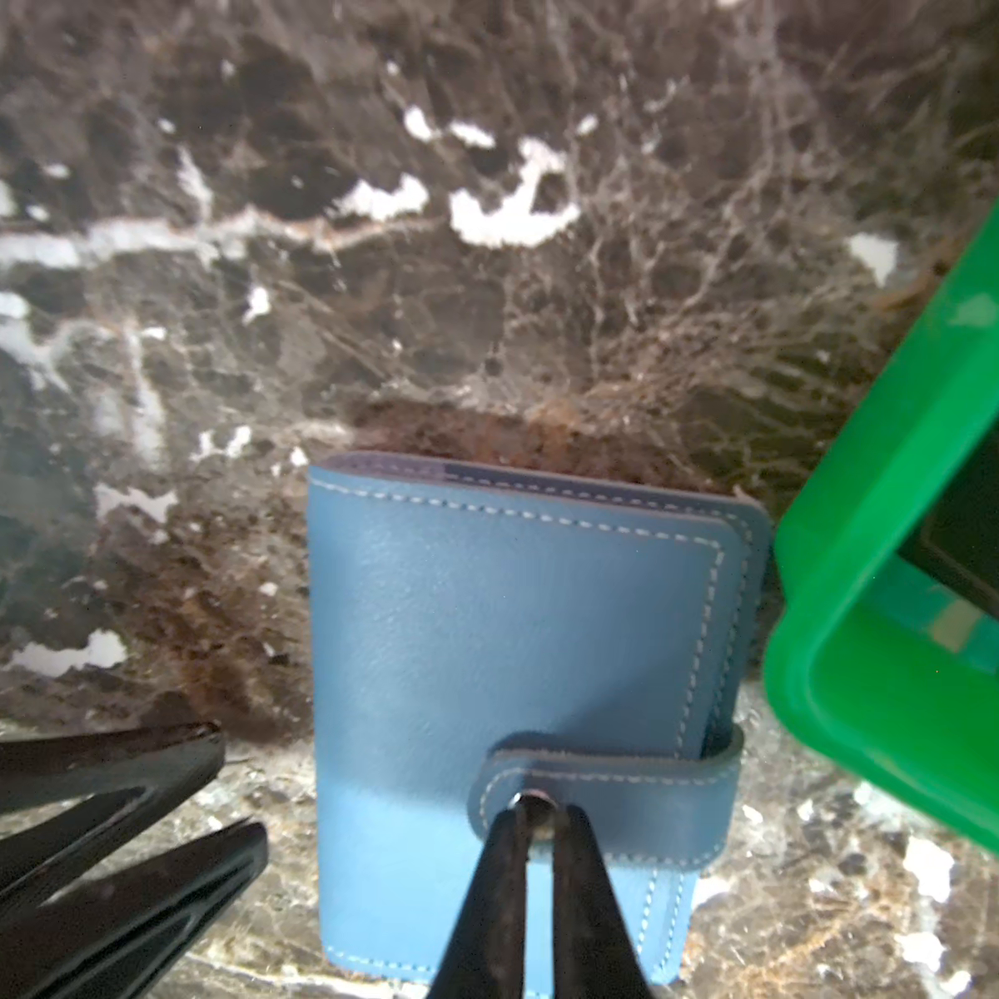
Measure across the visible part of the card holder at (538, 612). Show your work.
Physical span ≈ 7.8 cm
Edge pixels: (315, 705), (739, 760)
Apparent span = √((739 − 315)² + (760 − 705)²) = 428 px
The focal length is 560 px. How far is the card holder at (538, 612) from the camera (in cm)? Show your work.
Distance = focal length × physical span ÷ apparent span = 560 × 7.8 ÷ 428 = 10.2 cm
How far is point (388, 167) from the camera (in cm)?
9.3
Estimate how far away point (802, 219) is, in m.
0.09
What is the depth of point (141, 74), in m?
0.10
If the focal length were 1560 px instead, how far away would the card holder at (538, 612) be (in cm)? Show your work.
Distance = focal length × physical span ÷ apparent span = 1560 × 7.8 ÷ 428 = 28.4 cm
